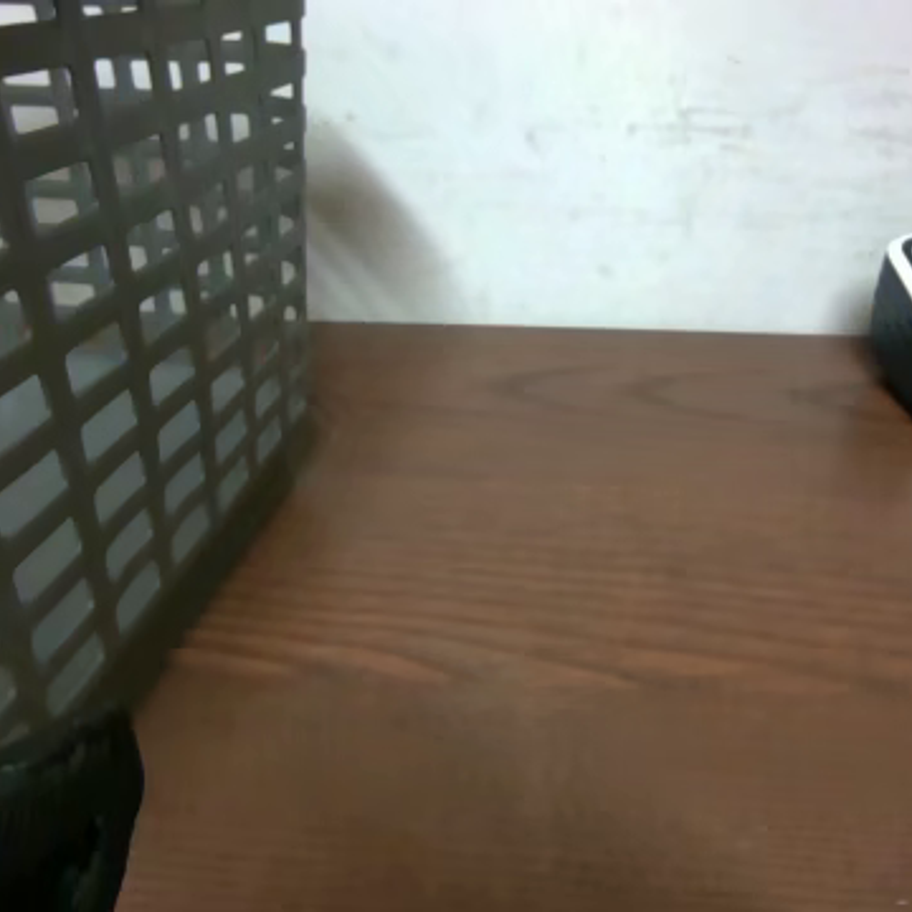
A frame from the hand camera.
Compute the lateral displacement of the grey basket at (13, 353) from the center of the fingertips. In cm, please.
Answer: left: 12.7
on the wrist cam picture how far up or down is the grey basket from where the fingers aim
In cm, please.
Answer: up: 0.7
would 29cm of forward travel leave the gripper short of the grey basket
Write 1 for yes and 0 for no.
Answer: 0
